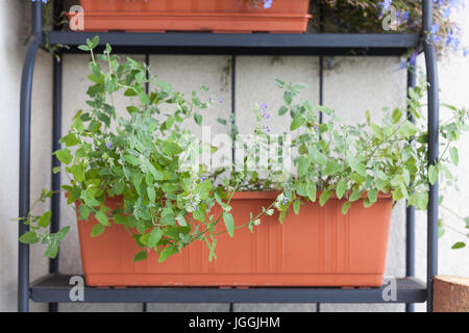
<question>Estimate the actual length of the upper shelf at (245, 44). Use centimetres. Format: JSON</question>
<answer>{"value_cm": 58.0}</answer>
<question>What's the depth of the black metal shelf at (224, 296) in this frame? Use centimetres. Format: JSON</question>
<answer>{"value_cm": 110.2}</answer>
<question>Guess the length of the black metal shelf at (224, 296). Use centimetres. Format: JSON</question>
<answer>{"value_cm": 59.9}</answer>
